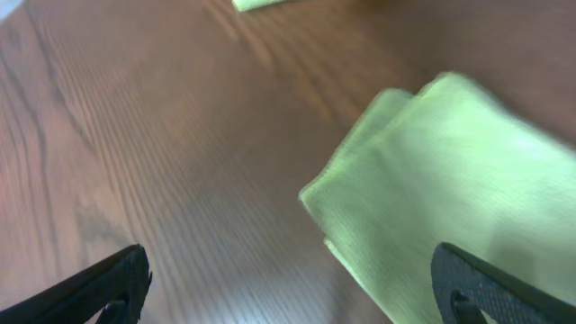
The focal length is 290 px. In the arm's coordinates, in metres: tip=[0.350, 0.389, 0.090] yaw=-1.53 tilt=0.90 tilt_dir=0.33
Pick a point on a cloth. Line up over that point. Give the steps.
Cloth: at (445, 172)
Where the gripper would land: (339, 278)
Error right in the image: about 0.069 m
Error up in the image: about 0.059 m
Image right, in the arm's axes = (cos(yaw), sin(yaw)) = (cos(-1.53), sin(-1.53)) = (0.041, -0.999)
Image up, in the arm's axes = (-sin(yaw), cos(yaw)) = (0.999, 0.041)
Move = error right * image right + error up * image up = 0.069 * (0.041, -0.999) + 0.059 * (0.999, 0.041) = (0.062, -0.067) m
Goal = tip + move = (0.350, 0.389) + (0.062, -0.067) = (0.412, 0.322) m
Distance to move = sqrt(0.062^2 + (-0.067)^2) = 0.091 m
Already lined up (within 0.02 m)? 0.091 >= 0.02, so no
